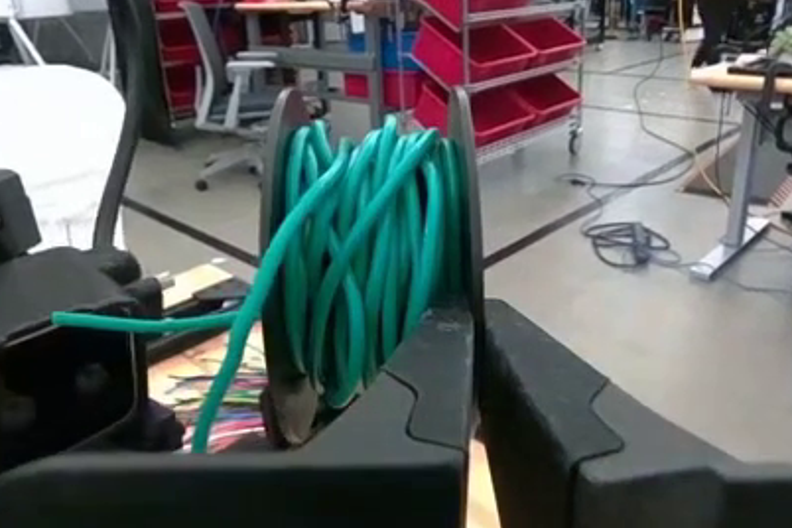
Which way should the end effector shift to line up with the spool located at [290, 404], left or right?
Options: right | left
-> left
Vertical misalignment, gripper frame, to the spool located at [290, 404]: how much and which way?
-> Down by 1.5 centimetres
